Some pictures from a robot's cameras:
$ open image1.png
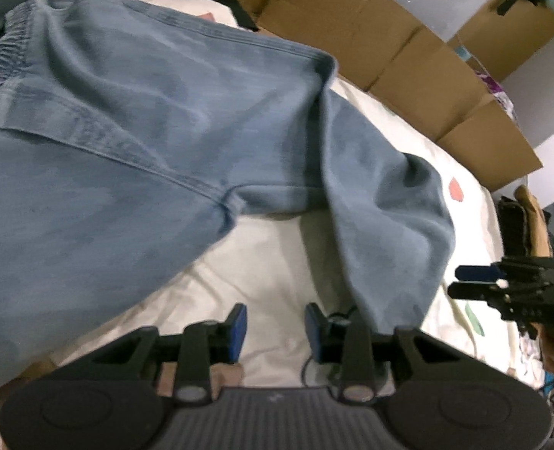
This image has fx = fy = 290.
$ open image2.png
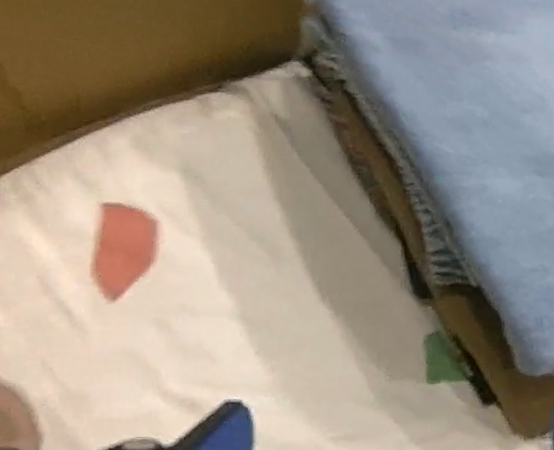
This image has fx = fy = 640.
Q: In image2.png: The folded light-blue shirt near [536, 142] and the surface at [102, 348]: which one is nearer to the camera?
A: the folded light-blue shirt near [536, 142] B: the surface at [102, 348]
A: A
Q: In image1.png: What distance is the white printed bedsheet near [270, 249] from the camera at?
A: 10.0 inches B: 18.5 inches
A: A
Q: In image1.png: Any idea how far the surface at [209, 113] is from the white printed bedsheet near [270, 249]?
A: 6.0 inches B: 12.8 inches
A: A
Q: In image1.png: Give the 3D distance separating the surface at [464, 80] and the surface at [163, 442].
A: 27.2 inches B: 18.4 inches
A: A
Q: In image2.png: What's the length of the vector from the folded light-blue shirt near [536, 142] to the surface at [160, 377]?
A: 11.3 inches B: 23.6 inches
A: A
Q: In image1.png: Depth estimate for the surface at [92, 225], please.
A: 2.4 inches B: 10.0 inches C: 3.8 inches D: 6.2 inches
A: D
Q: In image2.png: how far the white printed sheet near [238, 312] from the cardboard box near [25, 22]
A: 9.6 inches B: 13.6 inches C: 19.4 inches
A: A
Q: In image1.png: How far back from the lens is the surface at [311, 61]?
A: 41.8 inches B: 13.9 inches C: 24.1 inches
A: B
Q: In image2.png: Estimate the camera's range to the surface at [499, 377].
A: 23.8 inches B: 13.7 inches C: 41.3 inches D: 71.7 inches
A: B
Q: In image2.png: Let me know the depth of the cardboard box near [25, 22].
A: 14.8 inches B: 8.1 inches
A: A
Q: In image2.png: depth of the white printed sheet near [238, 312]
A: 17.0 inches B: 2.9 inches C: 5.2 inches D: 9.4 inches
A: A
